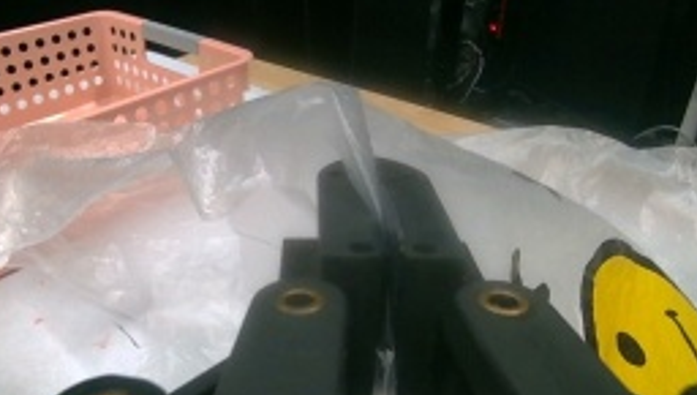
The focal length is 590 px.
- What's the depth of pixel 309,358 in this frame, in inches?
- 2.4 inches
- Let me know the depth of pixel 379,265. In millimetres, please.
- 82 millimetres
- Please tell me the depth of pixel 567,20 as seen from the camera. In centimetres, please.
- 171.1 centimetres
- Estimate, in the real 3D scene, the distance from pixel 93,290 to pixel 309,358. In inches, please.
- 11.8 inches
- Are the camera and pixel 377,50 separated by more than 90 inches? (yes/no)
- no
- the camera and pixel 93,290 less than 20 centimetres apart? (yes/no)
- no
